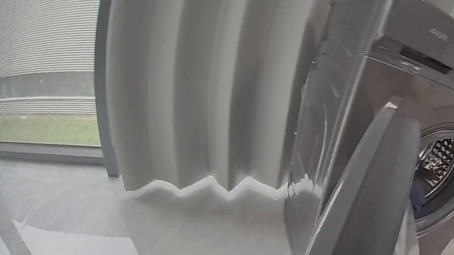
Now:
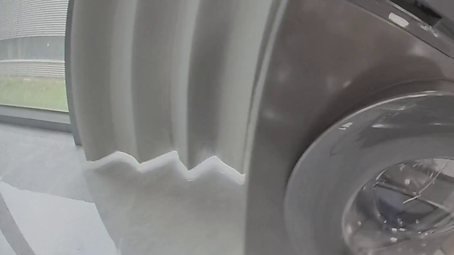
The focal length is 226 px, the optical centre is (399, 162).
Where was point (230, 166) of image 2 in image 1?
[265, 184]
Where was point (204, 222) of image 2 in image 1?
[251, 234]
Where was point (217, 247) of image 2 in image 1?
[267, 253]
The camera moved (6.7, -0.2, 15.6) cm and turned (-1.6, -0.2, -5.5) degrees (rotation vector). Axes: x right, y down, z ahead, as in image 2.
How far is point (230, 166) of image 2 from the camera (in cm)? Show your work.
Match in image 1: (265, 184)
Lens distortion: too large to triangulate
Depth by eye ≈ 76.7 cm
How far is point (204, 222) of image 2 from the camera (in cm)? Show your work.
Match in image 1: (251, 234)
Lens distortion: too large to triangulate
Depth by eye ≈ 57.9 cm
